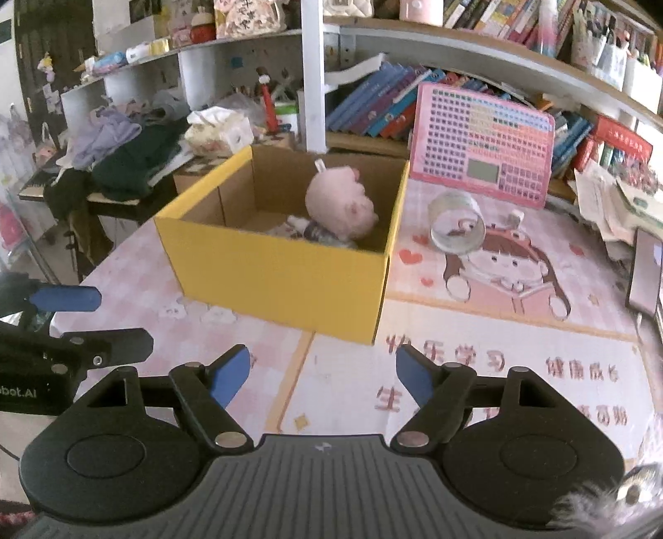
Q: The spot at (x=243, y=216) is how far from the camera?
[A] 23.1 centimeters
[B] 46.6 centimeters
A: B
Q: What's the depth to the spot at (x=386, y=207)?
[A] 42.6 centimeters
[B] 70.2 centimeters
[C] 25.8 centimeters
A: A
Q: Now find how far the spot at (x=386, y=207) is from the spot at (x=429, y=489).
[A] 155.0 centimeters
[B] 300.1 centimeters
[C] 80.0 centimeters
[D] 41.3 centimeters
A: D
